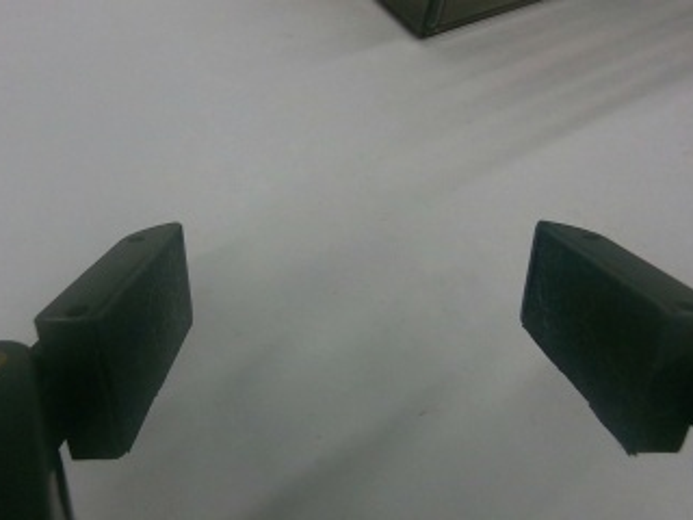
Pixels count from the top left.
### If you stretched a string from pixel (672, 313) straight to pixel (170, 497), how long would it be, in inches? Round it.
approximately 4 inches

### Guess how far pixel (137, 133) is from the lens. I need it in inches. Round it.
approximately 6 inches

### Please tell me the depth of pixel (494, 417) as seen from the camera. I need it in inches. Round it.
approximately 5 inches

